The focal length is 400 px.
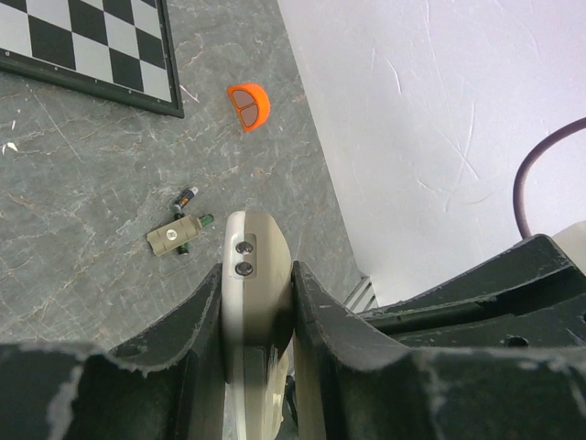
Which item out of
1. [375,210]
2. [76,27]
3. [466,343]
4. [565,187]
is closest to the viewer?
[466,343]

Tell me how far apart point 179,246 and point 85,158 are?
12.2 centimetres

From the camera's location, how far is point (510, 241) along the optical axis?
728 millimetres

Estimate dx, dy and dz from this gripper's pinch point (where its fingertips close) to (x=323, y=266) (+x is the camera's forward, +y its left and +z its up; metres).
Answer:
(0.536, -0.064, -0.060)

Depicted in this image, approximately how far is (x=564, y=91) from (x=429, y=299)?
2.072 feet

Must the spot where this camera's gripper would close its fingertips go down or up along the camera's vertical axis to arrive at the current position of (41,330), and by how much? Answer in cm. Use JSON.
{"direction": "down", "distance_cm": 6.0}

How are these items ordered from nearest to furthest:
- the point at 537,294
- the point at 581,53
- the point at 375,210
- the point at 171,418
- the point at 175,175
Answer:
the point at 171,418 < the point at 537,294 < the point at 175,175 < the point at 581,53 < the point at 375,210

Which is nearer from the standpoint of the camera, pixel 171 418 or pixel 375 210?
pixel 171 418

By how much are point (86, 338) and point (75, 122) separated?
181 mm

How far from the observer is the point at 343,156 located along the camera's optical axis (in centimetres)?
81.2

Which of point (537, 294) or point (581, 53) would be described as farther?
point (581, 53)

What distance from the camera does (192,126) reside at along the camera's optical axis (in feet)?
1.51

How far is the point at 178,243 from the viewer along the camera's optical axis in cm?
39.1

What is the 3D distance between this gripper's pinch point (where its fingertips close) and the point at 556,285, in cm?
14.4

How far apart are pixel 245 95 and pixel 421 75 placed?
353mm

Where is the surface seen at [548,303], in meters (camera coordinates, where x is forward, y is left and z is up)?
(0.195, -0.120, -0.040)

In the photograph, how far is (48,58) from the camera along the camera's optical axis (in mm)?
295

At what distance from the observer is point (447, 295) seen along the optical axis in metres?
0.19

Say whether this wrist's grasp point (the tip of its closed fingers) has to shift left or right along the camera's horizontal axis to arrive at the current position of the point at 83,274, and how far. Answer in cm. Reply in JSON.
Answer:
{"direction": "left", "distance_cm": 15.6}

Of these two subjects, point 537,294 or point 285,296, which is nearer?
point 285,296

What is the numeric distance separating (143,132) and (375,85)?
50.7cm

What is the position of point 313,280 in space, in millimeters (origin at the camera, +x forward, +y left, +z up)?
(124, -6, -19)

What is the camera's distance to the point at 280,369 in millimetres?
129

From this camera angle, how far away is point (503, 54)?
0.67 metres

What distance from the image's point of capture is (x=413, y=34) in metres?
0.71

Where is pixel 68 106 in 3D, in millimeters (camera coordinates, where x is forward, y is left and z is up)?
(324, 192, 97)

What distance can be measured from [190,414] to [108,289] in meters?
0.29
